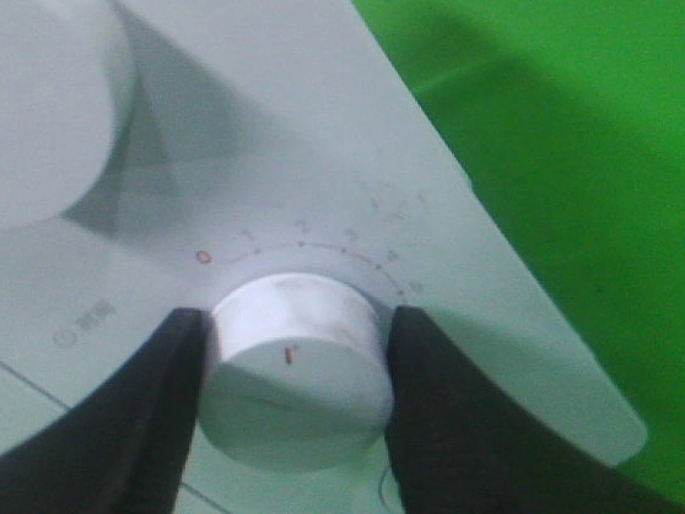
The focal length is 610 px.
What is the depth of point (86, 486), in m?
0.06
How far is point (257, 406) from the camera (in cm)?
10.7
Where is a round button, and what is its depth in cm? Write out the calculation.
Location: (298, 391)
Edges: (287, 470), (313, 274)
Size in pixels = √((313 − 287)² + (470 − 274)²) = 198 px
Physical size ≈ 3.6 cm
Distance = focal length × physical size / size in pixels = 610 × 3.6 / 198 = 11.1 cm
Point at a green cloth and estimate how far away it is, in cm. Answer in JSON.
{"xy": [533, 38], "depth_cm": 37.9}
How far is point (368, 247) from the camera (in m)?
0.12
